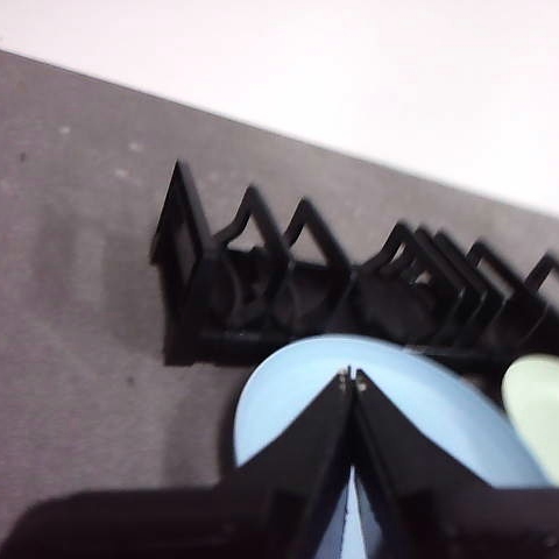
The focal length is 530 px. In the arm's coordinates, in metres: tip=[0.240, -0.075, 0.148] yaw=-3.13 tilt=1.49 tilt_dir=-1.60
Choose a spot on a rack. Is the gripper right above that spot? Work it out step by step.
Rack: pixel (366, 292)
Going straight down, the gripper lands: below the picture
Gap right in the picture ≈ 0.061 m
Gap up in the picture ≈ 0.282 m
Picture right, in the arm's axes = (cos(yaw), sin(yaw)) = (cos(-3.13), sin(-3.13)) = (-1.000, -0.012)
Picture up, in the arm's axes = (-sin(yaw), cos(yaw)) = (0.012, -1.000)
Move = gap right · picture right + gap up · picture up = 0.061 · (-1.000, -0.012) + 0.282 · (0.012, -1.000) = (-0.058, -0.283) m
New position = tip + move = (0.240, -0.075) + (-0.058, -0.283) = (0.182, -0.358) m
Length of the move = √((-0.058)² + (-0.283)²) = 0.289 m
Lined up (within 0.02 m)? 0.289 ≥ 0.02, so no
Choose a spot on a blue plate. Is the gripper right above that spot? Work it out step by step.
Blue plate: pixel (436, 402)
Going straight down, the gripper lands: below the picture
Gap right in the picture ≈ 0.120 m
Gap up in the picture ≈ 0.190 m
Picture right, in the arm's axes = (cos(yaw), sin(yaw)) = (cos(-3.13), sin(-3.13)) = (-1.000, -0.012)
Picture up, in the arm's axes = (-sin(yaw), cos(yaw)) = (0.012, -1.000)
Move = gap right · picture right + gap up · picture up = 0.120 · (-1.000, -0.012) + 0.190 · (0.012, -1.000) = (-0.118, -0.191) m
New position = tip + move = (0.240, -0.075) + (-0.118, -0.191) = (0.122, -0.266) m
Length of the move = √((-0.118)² + (-0.191)²) = 0.225 m
Lined up (within 0.02 m)? 0.225 ≥ 0.02, so no
